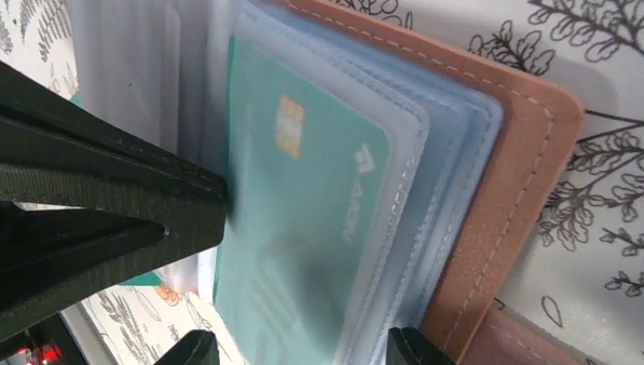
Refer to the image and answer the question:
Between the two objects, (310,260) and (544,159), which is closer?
(544,159)

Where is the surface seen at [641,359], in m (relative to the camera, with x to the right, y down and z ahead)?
(0.049, 0.027, 0.072)

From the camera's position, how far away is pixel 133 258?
11.0 centimetres

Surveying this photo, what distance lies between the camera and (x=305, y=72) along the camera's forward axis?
0.280 ft

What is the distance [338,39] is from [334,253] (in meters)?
0.040

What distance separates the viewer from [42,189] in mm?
90

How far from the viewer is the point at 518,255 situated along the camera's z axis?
0.264 feet

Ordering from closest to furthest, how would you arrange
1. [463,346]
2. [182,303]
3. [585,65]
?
[585,65], [463,346], [182,303]

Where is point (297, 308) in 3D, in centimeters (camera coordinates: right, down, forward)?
(-0.6, 2.9, 10.5)

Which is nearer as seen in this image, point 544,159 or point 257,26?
point 544,159

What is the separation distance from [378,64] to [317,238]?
0.036 metres

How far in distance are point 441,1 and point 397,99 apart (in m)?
0.018

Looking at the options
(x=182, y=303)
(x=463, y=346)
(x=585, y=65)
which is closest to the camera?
(x=585, y=65)

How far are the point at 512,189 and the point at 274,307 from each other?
0.065 m

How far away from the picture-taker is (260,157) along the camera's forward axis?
10.2 centimetres

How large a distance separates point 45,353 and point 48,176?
0.308 meters

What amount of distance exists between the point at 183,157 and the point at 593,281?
0.095m

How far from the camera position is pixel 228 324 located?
0.447 feet

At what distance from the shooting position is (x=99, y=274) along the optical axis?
4.25 inches

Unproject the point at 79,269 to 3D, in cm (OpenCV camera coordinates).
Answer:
(-5.8, 2.1, 10.7)

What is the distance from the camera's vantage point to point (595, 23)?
0.063 metres

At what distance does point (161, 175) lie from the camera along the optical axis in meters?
0.106
